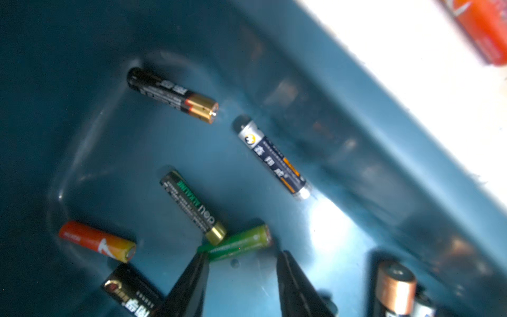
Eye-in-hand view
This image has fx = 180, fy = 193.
Query: What forward distance along the gripper's axis separates the fingertips from the black copper-ended battery at (162,90)?
Result: 2.9 centimetres.
Query: Must the jaws be moved left so they line up with the black copper-ended battery at (162,90)?
Result: Yes.
Query: teleop check: sideways distance from claw to the green battery at (254,239)?
Result: 0.4 centimetres right.
Query: Is moving up or moving down in the wrist cam view what aims the gripper at the green battery at (254,239)?
Result: Up.
